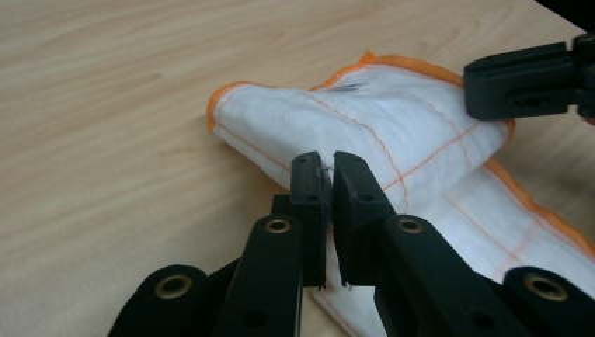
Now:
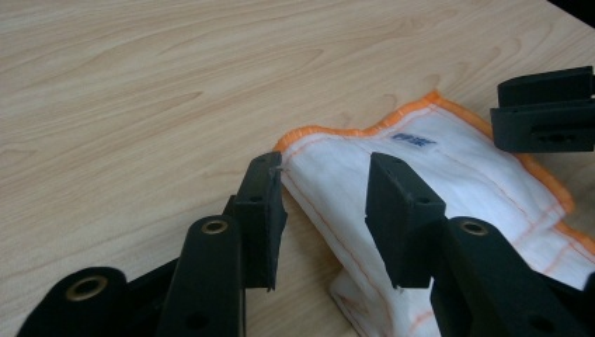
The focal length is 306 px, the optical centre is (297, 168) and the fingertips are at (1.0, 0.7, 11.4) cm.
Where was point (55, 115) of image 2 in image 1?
[6, 98]
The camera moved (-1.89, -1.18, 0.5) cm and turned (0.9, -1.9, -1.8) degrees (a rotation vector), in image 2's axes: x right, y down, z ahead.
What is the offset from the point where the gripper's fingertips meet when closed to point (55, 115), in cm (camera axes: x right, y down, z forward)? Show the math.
Match in image 1: (6, 98)
Lens distortion: small
Without the rotation = (6, 98) rotated by (-0.9, 1.9, 1.8) degrees = (28, 96)
Shift in x = 28 - 55 = -27 px
Pixels from centre = 28 - 297 = -269 px
Depth = (focal length · move right - pixels from centre · move ahead) / shift = (306 · (-1.89) - (-269) · 0.5) / (-27) = (-578.34 - (-134.5)) / (-27) = -443.84 / (-27) = 16.4 cm
Right of the camera ≈ -13.2 cm
Down from the camera ≈ -2.9 cm
Offset = (right, down, depth) - fingertips = (-13.2, -2.9, 16.4) - (1.0, 0.7, 11.4) = (-14.2, -3.6, 5.0) cm
Is that point where the fingertips would close? no
